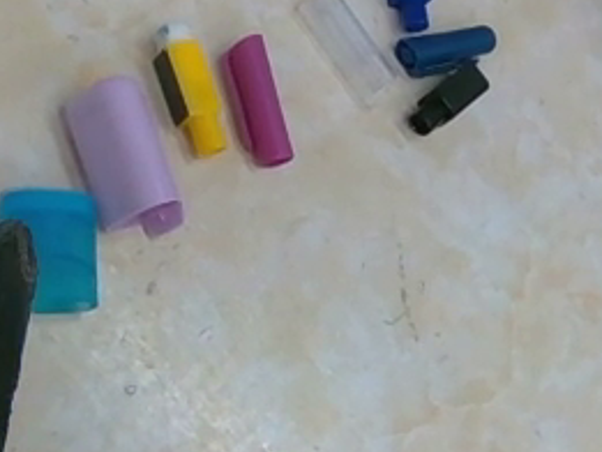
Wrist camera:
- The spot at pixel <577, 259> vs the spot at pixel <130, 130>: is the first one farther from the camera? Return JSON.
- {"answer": true}
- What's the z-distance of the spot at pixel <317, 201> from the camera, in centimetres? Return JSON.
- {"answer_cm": 32.1}
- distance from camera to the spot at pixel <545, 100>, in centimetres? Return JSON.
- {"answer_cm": 38.1}
